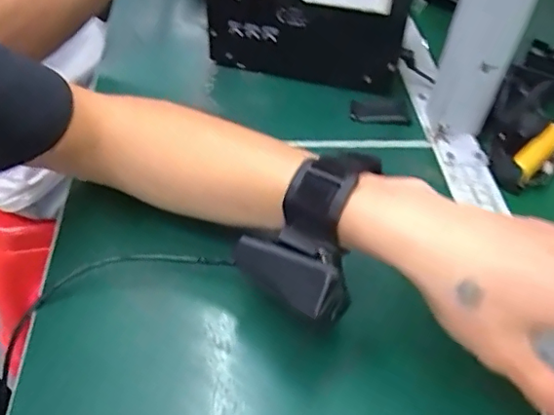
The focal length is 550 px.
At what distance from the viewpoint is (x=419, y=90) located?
1.747 feet

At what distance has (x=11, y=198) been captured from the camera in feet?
2.31

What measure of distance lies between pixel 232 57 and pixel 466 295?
34.7 cm

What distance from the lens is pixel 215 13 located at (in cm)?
50.7

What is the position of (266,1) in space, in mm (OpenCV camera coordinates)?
(-9, -180, 477)

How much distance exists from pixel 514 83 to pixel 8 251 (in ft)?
2.23

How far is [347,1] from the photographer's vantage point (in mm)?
457

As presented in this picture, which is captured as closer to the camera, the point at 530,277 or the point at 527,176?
the point at 530,277

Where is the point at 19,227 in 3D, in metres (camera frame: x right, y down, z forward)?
(-0.362, 0.028, 0.766)

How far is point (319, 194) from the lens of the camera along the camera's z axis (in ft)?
0.97

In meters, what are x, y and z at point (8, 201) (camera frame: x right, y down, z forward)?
(-0.348, -0.008, 0.707)

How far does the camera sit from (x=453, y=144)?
47.6 cm

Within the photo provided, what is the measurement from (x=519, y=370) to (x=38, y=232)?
2.256 feet

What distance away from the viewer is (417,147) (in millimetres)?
463

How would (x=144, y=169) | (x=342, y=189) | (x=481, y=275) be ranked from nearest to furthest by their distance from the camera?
(x=481, y=275) < (x=342, y=189) < (x=144, y=169)

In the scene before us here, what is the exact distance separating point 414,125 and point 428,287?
0.812 feet

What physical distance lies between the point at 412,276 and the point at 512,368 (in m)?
0.07

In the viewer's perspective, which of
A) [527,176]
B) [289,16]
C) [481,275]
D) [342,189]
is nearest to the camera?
[481,275]

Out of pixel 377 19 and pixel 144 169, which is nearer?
pixel 144 169

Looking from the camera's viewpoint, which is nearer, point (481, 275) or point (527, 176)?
point (481, 275)

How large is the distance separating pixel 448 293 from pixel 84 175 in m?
0.25

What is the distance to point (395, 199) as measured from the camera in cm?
28.9

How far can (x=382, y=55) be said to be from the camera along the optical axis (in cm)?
48.3
